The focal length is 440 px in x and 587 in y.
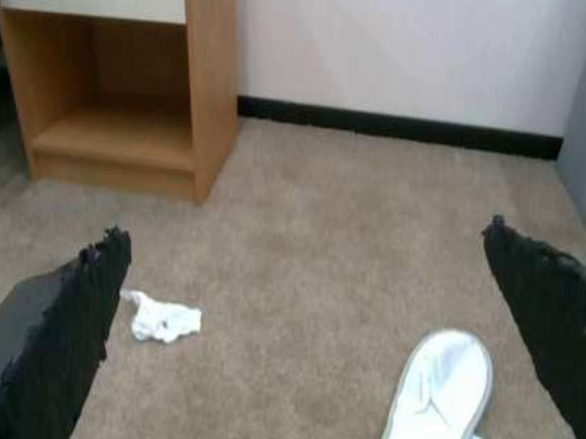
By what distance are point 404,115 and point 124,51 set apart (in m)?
0.750

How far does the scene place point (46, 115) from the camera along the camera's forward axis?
0.967 metres

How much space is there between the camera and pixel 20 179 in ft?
3.138

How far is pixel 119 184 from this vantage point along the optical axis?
3.089ft

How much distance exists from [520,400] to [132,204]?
2.471ft

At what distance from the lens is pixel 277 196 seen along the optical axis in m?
0.967

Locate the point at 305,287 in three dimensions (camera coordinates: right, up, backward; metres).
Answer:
(0.021, -0.090, -0.757)

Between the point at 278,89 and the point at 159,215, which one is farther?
the point at 278,89

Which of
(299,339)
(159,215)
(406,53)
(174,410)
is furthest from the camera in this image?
(406,53)

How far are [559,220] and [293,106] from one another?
2.216 ft

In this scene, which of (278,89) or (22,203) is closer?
(22,203)

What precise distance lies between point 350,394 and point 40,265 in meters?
0.562

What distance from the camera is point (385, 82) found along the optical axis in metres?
1.157

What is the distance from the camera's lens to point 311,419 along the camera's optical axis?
56.3 cm

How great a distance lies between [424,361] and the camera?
0.602 meters

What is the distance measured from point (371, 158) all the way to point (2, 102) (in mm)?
1052

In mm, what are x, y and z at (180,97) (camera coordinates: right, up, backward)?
(-299, 242, -1154)

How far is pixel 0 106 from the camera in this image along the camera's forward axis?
1.215m

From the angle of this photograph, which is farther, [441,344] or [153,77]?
[153,77]

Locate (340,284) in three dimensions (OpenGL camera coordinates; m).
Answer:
(0.082, -0.087, -0.766)

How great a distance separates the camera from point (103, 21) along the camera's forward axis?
109.9 centimetres

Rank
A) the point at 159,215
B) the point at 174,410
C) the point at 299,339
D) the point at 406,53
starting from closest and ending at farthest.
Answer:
the point at 174,410
the point at 299,339
the point at 159,215
the point at 406,53

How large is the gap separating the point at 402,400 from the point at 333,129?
75.9 cm
